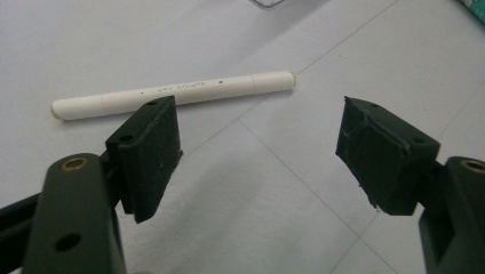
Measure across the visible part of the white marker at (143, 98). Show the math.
Physical size ≈ 14.5 cm
Opposite edges: (51, 111), (295, 78)
Apparent size = √((295 − 51)² + (111 − 78)²) = 246 px
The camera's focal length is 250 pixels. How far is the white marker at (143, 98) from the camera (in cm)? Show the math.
Distance = focal length × physical size / apparent size = 250 × 14.5 / 246 = 14.7 cm
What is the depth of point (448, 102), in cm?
16.7
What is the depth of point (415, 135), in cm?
7.6
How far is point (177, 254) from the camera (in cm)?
11.7
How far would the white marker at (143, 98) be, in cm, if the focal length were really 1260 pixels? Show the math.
Distance = focal length × physical size / apparent size = 1260 × 14.5 / 246 = 74.3 cm
